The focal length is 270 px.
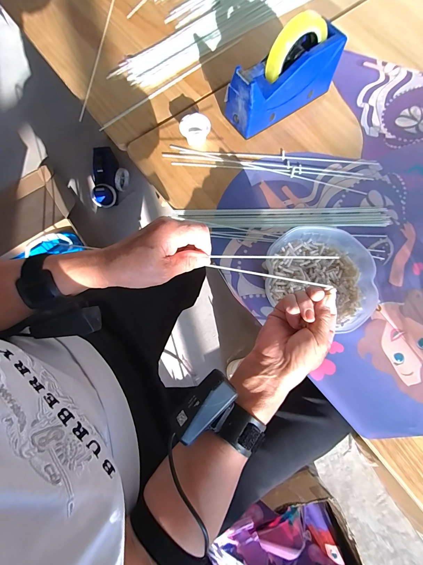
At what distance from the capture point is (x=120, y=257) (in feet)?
0.849

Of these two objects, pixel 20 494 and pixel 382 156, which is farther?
pixel 382 156

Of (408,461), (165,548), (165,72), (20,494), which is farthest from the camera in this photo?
(165,72)

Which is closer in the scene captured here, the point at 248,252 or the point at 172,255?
the point at 172,255

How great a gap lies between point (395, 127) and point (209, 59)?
395 mm

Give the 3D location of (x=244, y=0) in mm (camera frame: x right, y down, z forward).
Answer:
(73, -634, 600)

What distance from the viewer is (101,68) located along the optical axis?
0.556 metres

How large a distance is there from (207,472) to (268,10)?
0.860 meters

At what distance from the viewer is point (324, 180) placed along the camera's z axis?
0.474m

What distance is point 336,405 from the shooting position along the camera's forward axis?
38.0 centimetres

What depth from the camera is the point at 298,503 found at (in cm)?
64.9

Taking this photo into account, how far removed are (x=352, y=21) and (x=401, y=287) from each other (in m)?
0.583

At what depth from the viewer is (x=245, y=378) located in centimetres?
28.6

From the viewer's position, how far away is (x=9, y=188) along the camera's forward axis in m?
1.055

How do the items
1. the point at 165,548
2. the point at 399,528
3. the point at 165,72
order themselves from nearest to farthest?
the point at 165,548 → the point at 165,72 → the point at 399,528

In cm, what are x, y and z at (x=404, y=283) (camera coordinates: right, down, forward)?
(30.6, 0.2, 42.1)

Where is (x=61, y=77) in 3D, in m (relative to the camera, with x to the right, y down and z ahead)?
(-0.317, -0.432, 0.563)

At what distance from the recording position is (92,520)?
0.168 meters

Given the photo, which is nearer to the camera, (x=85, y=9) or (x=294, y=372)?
(x=294, y=372)

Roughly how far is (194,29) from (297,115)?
1.016 feet

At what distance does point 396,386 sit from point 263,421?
0.236m

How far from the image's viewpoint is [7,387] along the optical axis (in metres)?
0.185

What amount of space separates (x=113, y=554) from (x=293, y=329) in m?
0.239
